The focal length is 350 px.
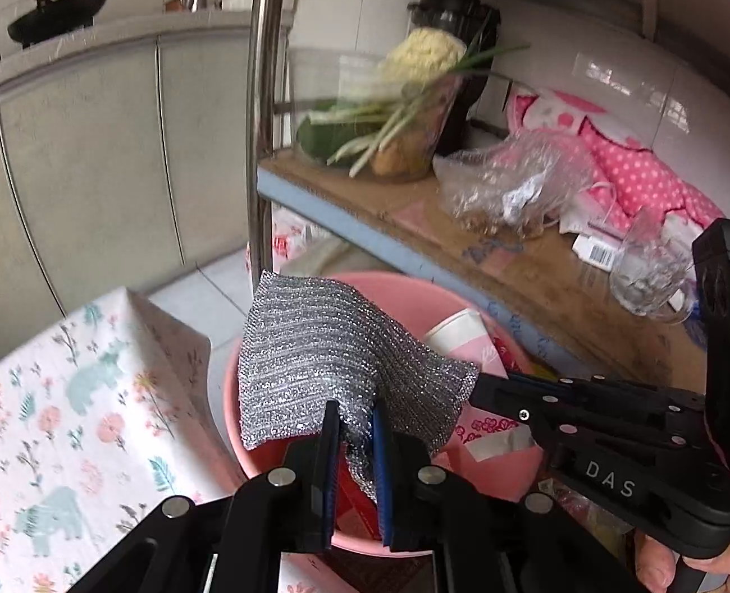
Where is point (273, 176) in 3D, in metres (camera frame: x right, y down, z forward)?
(-0.116, -0.156, 0.416)

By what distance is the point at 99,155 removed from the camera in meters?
0.57

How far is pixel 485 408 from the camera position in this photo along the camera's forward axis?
0.512ft

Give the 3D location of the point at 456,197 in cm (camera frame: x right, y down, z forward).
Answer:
(8.4, -9.2, 30.4)

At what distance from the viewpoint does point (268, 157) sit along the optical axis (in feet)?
1.40

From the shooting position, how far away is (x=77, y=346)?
201 millimetres

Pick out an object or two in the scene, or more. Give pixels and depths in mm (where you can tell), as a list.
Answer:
- silver scourer [325,358]: 137 mm
- floral cloth [40,448]

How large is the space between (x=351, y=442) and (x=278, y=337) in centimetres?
5.8

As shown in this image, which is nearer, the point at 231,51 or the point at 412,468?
the point at 412,468

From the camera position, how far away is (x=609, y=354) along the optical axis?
0.755 ft

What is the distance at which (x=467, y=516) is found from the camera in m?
0.06

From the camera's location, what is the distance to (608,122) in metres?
0.38

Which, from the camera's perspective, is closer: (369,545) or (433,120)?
(369,545)

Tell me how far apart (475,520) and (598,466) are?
54mm

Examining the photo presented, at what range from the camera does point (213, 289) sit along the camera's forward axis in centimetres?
96.4

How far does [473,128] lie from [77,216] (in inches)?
34.52

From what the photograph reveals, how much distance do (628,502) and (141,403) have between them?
252 millimetres
